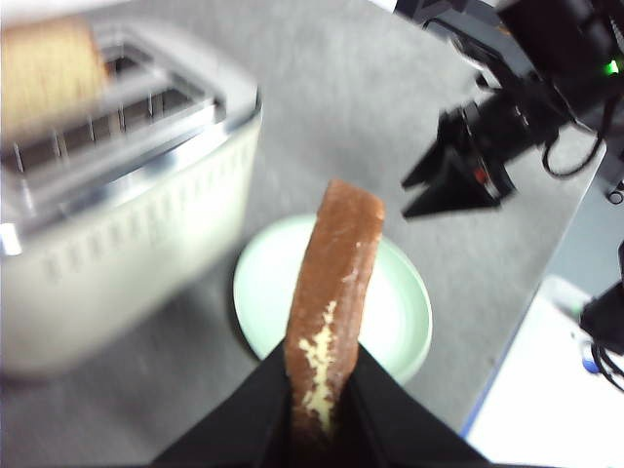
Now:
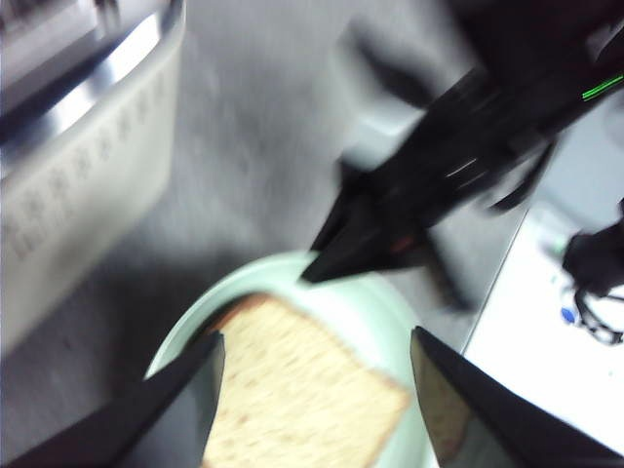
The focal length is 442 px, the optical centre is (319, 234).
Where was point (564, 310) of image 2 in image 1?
[584, 361]
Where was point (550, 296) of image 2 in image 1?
[570, 350]
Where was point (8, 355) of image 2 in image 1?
[111, 352]
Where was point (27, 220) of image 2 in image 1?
[158, 215]
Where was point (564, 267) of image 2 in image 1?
[580, 326]
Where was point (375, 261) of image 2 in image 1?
moved
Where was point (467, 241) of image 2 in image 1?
[484, 299]
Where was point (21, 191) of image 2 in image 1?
[161, 190]
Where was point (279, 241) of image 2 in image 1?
hidden
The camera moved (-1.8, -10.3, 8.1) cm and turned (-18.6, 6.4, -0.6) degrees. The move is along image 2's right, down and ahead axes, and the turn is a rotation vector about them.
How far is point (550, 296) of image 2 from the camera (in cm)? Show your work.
Match in image 1: (570, 350)
Lens distortion: small
Without the rotation = (570, 350) rotated by (18.6, -6.4, 0.6) degrees = (501, 204)
Disparity in y = 204 − 296 = -92 px
Pixels from centre = 204 − 234 = -30 px
Depth = (focal length × move down − pixels from centre × move ahead) / disparity = (442 × (-10.3) − (-30) × 8.1) / (-92) = (-4552.6 − (-243)) / (-92) = -4309.6 / (-92) = 46.8 cm
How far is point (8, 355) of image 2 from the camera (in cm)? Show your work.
Match in image 1: (111, 352)
Lens distortion: small
Without the rotation = (111, 352) rotated by (18.6, -6.4, 0.6) degrees = (54, 206)
Disparity in y = 206 − 355 = -149 px
Pixels from centre = 206 − 234 = -28 px
Depth = (focal length × move down − pixels from centre × move ahead) / disparity = (442 × (-10.3) − (-28) × 8.1) / (-149) = (-4552.6 − (-226.8)) / (-149) = -4325.8 / (-149) = 29.0 cm
